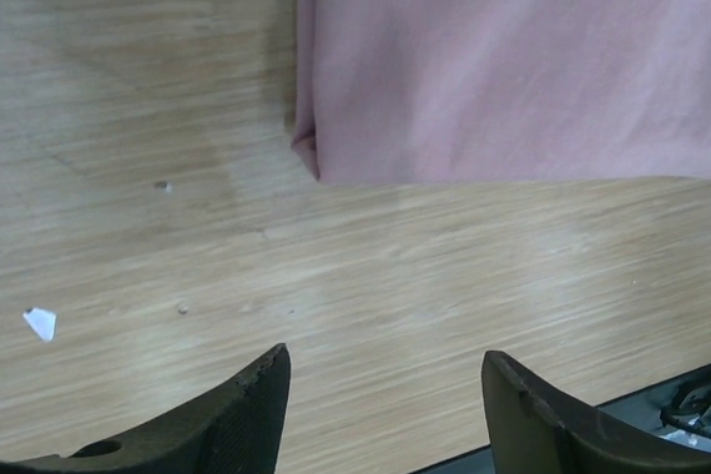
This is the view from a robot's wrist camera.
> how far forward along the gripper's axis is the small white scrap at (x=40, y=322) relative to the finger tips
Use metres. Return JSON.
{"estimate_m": 0.023}
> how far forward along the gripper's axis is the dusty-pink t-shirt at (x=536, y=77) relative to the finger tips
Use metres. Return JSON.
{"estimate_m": 0.070}
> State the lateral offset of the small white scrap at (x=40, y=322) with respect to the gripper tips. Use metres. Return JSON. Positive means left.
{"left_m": 0.126}
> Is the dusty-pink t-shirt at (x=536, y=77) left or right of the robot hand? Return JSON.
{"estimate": "right"}
